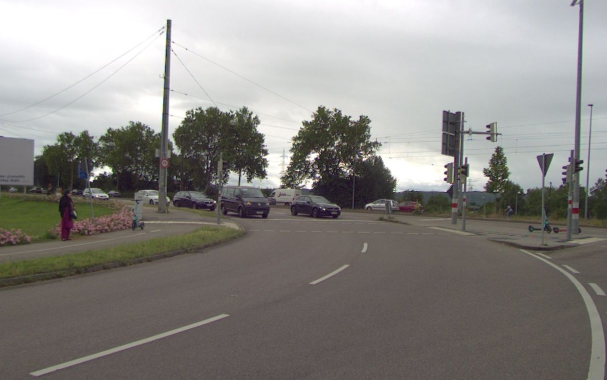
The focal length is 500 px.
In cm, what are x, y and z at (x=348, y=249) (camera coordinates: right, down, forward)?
(134, 175, 1540)

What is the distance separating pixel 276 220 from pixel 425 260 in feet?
53.2

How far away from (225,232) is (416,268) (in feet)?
28.4

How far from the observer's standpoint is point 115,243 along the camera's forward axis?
47.1 ft

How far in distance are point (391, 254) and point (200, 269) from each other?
575 cm

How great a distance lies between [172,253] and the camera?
42.9 ft

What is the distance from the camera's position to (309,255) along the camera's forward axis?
13.8 metres

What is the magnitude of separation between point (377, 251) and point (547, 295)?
20.7 feet

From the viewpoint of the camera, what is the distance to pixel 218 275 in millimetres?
10045

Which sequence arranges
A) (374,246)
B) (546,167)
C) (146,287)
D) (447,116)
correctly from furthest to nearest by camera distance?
(447,116), (546,167), (374,246), (146,287)

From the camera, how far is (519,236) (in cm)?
2160

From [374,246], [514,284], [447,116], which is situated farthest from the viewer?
[447,116]

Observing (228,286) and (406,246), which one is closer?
(228,286)

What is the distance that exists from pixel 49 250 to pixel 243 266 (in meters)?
5.47

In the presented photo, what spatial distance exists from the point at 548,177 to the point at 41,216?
2948 cm

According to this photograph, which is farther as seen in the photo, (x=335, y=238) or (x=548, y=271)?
(x=335, y=238)

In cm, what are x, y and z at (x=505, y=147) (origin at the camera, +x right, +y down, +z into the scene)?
(2341, -474, 6230)

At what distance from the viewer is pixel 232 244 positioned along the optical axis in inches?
626

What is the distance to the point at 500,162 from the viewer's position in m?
62.3

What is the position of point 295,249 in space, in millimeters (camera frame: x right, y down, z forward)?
(-258, 1730, 15043)

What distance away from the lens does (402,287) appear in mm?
9173

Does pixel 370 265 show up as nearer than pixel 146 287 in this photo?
No

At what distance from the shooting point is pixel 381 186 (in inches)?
2760
